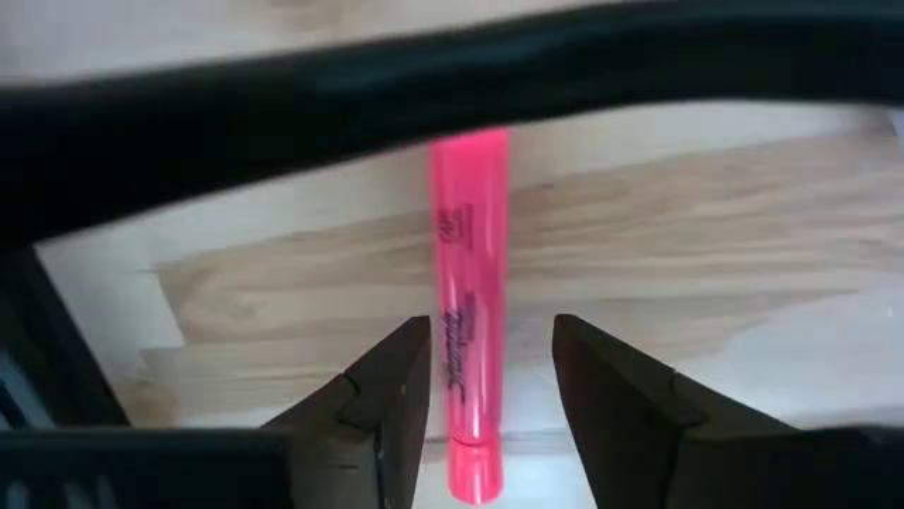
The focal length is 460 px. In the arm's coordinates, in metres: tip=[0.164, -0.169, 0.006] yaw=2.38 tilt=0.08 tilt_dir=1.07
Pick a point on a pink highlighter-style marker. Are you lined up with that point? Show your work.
Pink highlighter-style marker: pixel (466, 340)
Going straight down, the gripper lands at: (494, 324)
Offset right in the picture ≈ -0.007 m
Offset up in the picture ≈ -0.004 m
Picture right, in the arm's axes = (cos(yaw), sin(yaw)) = (cos(2.38), sin(2.38)) = (-0.724, 0.690)
Picture up, in the arm's axes = (-sin(yaw), cos(yaw)) = (-0.690, -0.724)
Move = offset right × picture right + offset up × picture up = -0.007 × (-0.724, 0.690) + (-0.004) × (-0.690, -0.724) = (0.008, -0.002) m
Target = tip + move = (0.164, -0.169) + (0.008, -0.002) = (0.172, -0.171) m
Length of the move = √(0.008² + (-0.002)²) = 0.008 m
Lined up (within 0.02 m)? 0.008 < 0.02, so yes
